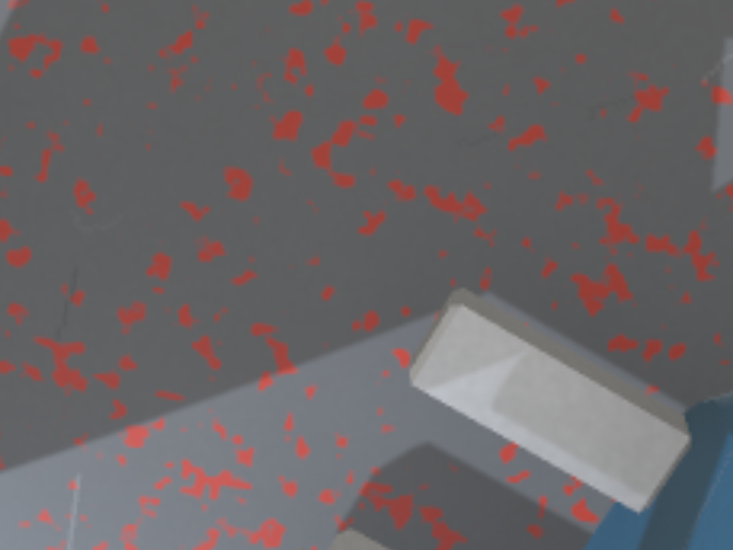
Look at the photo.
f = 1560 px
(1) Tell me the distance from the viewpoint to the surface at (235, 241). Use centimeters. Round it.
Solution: Approximately 11 cm
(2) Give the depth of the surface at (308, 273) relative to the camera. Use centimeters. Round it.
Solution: Approximately 11 cm
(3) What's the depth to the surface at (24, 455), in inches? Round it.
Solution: Approximately 5 in
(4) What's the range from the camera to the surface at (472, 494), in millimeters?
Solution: Approximately 113 mm
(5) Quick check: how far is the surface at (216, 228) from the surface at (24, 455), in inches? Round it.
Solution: Approximately 1 in
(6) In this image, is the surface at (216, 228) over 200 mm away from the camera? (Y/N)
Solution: N
